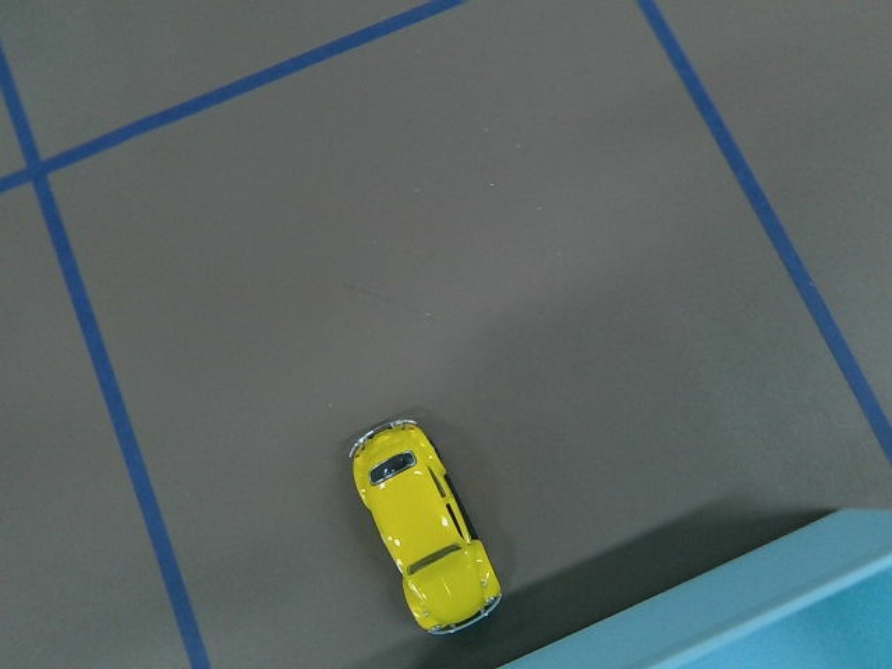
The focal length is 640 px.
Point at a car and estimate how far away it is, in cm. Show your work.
Location: (450, 584)
Endpoints: (379, 425), (467, 625)
Apparent size = sqrt((467 - 379)**2 + (625 - 425)**2) = 219 px
Real size ~ 11.4 cm
Distance from the camera = focal length * real size / apparent size = 640 * 11.4 / 219 = 33.3 cm
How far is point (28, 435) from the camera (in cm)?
37.7
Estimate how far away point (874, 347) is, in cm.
35.9
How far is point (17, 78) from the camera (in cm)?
41.6
